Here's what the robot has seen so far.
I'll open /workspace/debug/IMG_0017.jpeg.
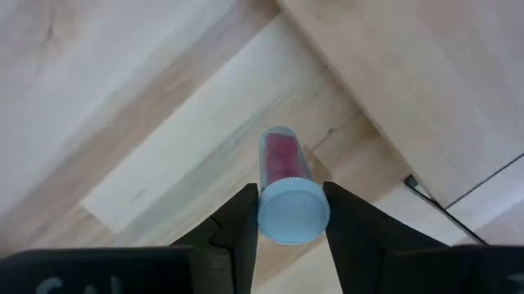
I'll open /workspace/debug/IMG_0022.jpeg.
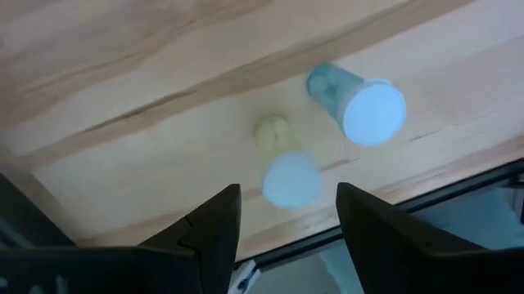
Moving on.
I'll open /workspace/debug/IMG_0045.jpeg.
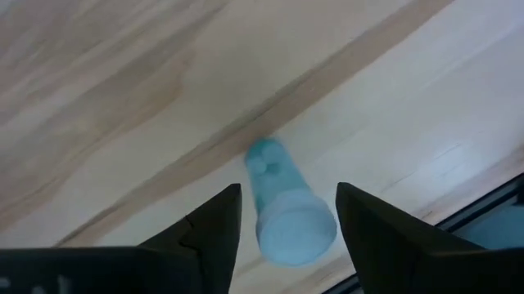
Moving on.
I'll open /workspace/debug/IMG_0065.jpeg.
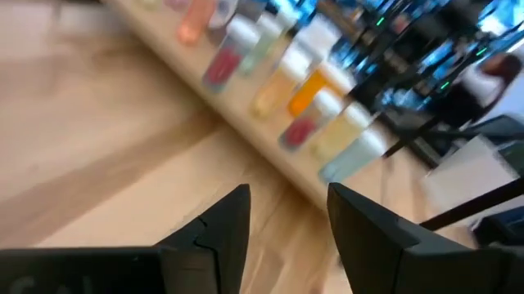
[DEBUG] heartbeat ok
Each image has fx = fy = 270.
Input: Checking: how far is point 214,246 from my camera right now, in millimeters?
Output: From where the picture was taken, point 214,246 is about 60 mm away.
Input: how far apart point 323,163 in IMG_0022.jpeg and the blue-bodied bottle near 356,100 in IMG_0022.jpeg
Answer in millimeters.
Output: The actual distance between point 323,163 in IMG_0022.jpeg and the blue-bodied bottle near 356,100 in IMG_0022.jpeg is close to 90 mm.
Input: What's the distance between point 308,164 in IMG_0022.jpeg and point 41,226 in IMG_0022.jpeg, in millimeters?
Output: Measured point to point, point 308,164 in IMG_0022.jpeg and point 41,226 in IMG_0022.jpeg are 179 mm apart.
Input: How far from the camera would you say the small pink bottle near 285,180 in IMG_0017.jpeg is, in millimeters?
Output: The image puts the small pink bottle near 285,180 in IMG_0017.jpeg at a depth of 91 mm.
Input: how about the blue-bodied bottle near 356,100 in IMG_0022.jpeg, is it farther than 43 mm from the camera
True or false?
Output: true
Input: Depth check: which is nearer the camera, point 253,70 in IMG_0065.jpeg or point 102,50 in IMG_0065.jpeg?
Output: Measured from the camera, the closer of point 253,70 in IMG_0065.jpeg and point 102,50 in IMG_0065.jpeg is point 102,50 in IMG_0065.jpeg.
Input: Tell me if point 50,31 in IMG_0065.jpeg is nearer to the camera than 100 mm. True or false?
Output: false
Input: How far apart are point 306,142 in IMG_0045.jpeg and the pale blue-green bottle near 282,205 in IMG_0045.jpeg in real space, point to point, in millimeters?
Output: A string stretched from point 306,142 in IMG_0045.jpeg to the pale blue-green bottle near 282,205 in IMG_0045.jpeg would measure 66 mm.
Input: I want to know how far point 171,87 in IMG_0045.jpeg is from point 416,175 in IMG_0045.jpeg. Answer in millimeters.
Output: The distance of point 171,87 in IMG_0045.jpeg from point 416,175 in IMG_0045.jpeg is about 149 mm.
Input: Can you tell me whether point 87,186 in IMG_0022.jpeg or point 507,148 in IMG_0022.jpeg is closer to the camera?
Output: Comparing point 87,186 in IMG_0022.jpeg and point 507,148 in IMG_0022.jpeg, the smaller distance from the camera belongs to point 87,186 in IMG_0022.jpeg.
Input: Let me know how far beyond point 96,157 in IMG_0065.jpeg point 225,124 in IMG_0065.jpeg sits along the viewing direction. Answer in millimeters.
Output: The distance from the camera to point 225,124 in IMG_0065.jpeg minus the distance to point 96,157 in IMG_0065.jpeg comes out to 106 mm.
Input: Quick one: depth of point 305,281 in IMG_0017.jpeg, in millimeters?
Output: Seen from the camera, point 305,281 in IMG_0017.jpeg lies at a depth of 257 mm.
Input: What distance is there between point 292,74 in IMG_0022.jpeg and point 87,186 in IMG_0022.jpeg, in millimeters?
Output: Taking depth into account, point 292,74 in IMG_0022.jpeg and point 87,186 in IMG_0022.jpeg are 149 mm apart.
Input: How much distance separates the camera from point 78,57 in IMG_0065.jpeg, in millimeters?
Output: The camera sees point 78,57 in IMG_0065.jpeg at a depth of 222 mm.
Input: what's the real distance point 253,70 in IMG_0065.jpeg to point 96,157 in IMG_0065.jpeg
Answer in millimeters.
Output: A string stretched from point 253,70 in IMG_0065.jpeg to point 96,157 in IMG_0065.jpeg would measure 190 mm.
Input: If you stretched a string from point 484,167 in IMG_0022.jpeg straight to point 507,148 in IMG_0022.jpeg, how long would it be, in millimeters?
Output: Straight-line distance, point 484,167 in IMG_0022.jpeg to point 507,148 in IMG_0022.jpeg: 20 mm.
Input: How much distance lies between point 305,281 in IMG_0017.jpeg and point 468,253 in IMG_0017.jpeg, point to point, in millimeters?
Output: Point 468,253 in IMG_0017.jpeg lies at a distance from point 305,281 in IMG_0017.jpeg of about 248 mm.
